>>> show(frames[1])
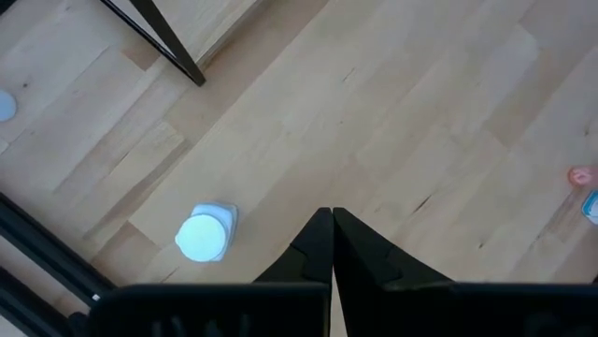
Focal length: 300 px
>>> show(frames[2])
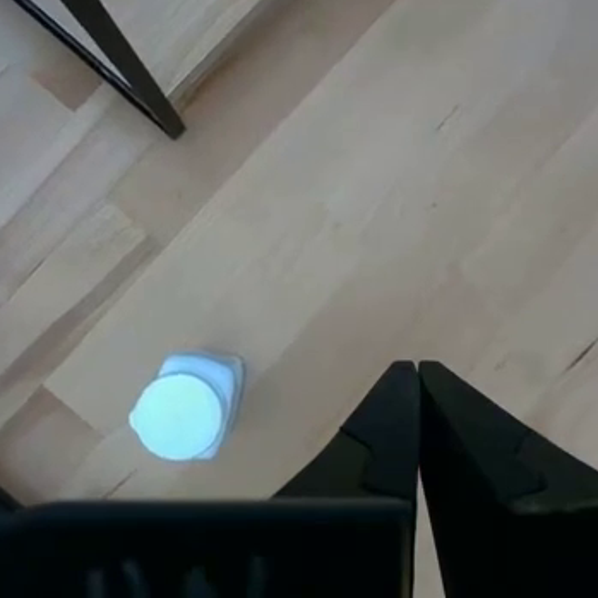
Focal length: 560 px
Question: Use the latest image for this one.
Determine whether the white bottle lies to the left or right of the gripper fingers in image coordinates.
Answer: left

